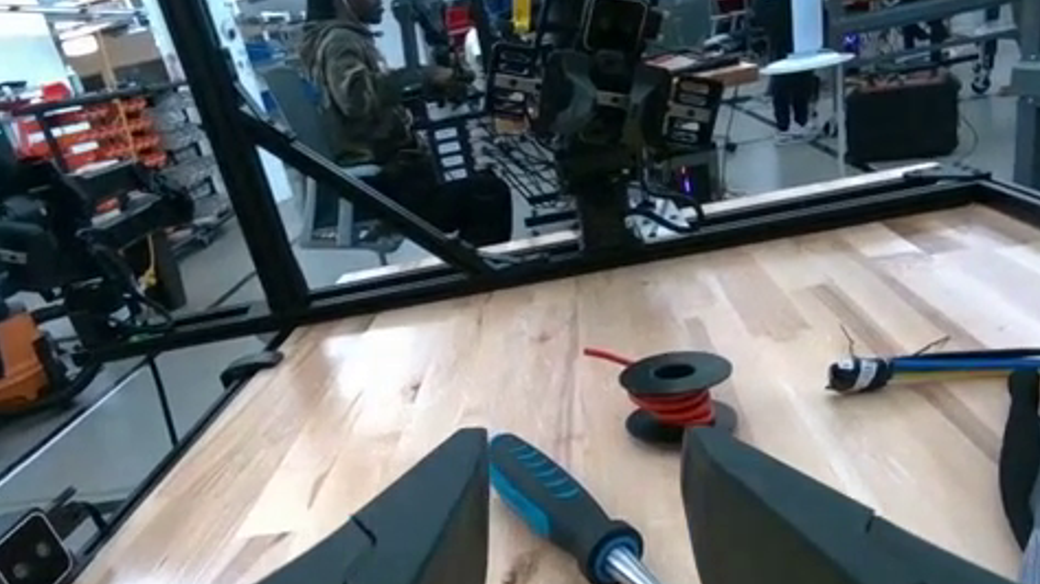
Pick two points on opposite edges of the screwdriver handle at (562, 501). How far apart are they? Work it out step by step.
Physical size ~ 3.3 cm
Opposite edges: (536, 532), (579, 482)
Apparent size = sqrt((579 - 536)**2 + (532 - 482)**2) = 66 px
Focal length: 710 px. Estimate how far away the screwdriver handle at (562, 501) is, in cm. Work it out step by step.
Distance from the camera = focal length * physical size / apparent size = 710 * 3.3 / 66 = 35.5 cm
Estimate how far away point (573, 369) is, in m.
0.551
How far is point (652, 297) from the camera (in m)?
0.649
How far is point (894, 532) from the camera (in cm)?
7.1
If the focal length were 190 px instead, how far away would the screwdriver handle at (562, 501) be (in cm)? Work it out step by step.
Distance from the camera = focal length * physical size / apparent size = 190 * 3.3 / 66 = 9.5 cm
